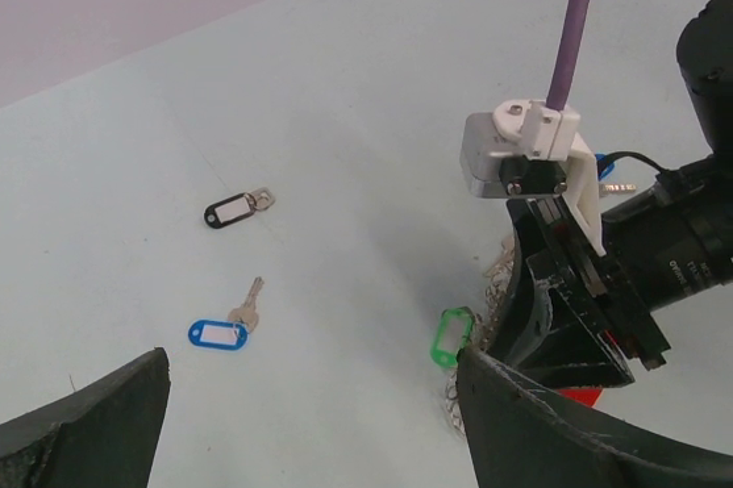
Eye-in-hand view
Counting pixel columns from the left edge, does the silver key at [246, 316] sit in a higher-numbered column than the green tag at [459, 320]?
No.
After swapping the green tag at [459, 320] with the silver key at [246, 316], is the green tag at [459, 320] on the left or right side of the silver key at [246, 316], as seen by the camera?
Left.
